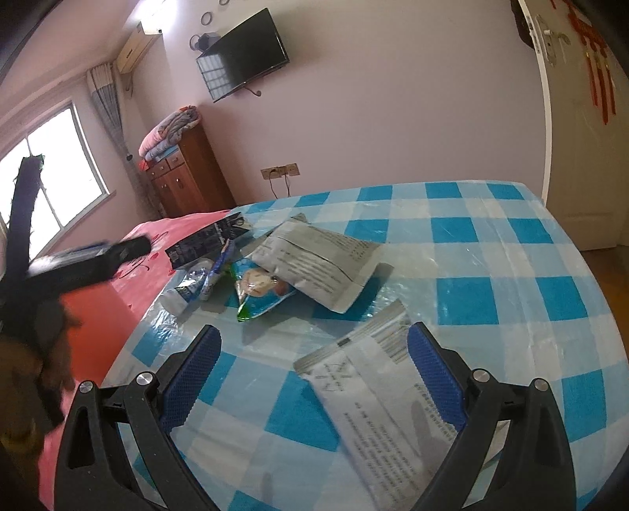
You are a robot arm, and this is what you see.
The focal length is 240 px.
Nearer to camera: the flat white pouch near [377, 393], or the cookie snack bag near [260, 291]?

the flat white pouch

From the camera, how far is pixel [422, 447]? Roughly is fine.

96 mm

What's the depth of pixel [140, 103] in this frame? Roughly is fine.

1738 mm

